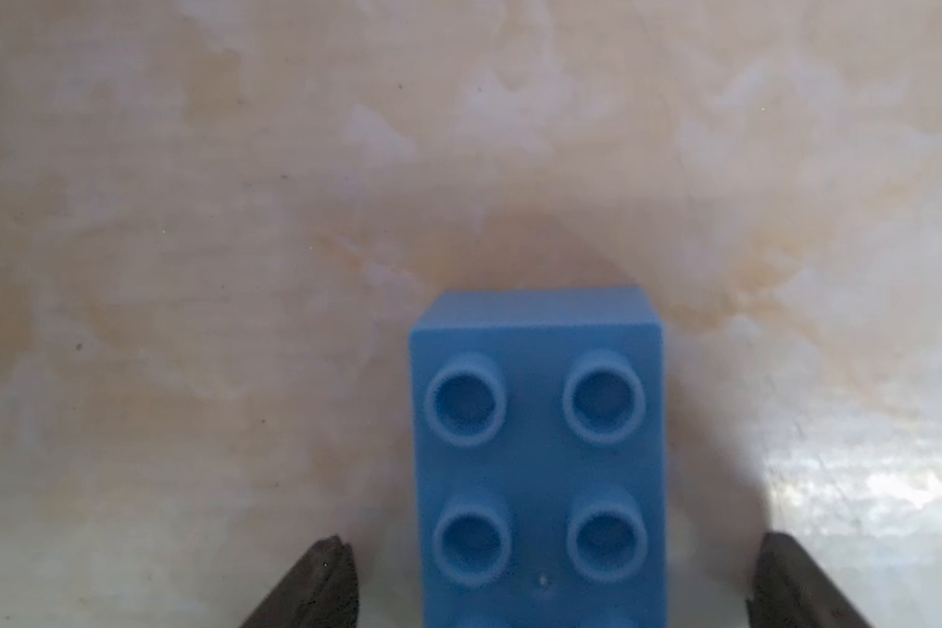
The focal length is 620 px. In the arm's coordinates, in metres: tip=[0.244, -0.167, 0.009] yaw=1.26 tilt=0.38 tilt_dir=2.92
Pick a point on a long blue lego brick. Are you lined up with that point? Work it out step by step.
Long blue lego brick: pixel (536, 539)
Spot straight below the gripper: (543, 576)
Error right in the image ~ 0.000 m
Error up in the image ~ 0.016 m
Image right, in the arm's axes = (cos(yaw), sin(yaw)) = (cos(1.26), sin(1.26)) = (0.306, 0.952)
Image up, in the arm's axes = (-sin(yaw), cos(yaw)) = (-0.952, 0.306)
Move = error right * image right + error up * image up = 0.000 * (0.306, 0.952) + 0.016 * (-0.952, 0.306) = (-0.015, 0.005) m
New position = tip + move = (0.244, -0.167) + (-0.015, 0.005) = (0.229, -0.162) m
Length of the move = sqrt((-0.015)**2 + 0.005**2) = 0.016 m
Lined up (within 0.02 m)? 0.016 < 0.02, so yes
